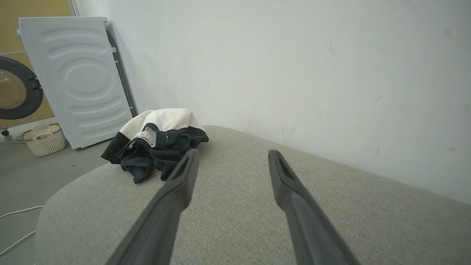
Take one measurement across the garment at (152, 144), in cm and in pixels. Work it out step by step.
Physical size ≈ 19.6 cm
Opposite edges: (125, 170), (190, 110)
Size in pixels = √((190 − 125)² + (170 − 110)²) = 88 px
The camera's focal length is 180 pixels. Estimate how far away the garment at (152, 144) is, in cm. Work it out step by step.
Depth = focal length × physical size ÷ size in pixels = 180 × 19.6 ÷ 88 = 40.1 cm
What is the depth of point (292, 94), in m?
0.547
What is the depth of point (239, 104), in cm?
71.4
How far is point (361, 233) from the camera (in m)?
0.226
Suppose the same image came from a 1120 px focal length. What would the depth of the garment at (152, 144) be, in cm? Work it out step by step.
Depth = focal length × physical size ÷ size in pixels = 1120 × 19.6 ÷ 88 = 249.5 cm
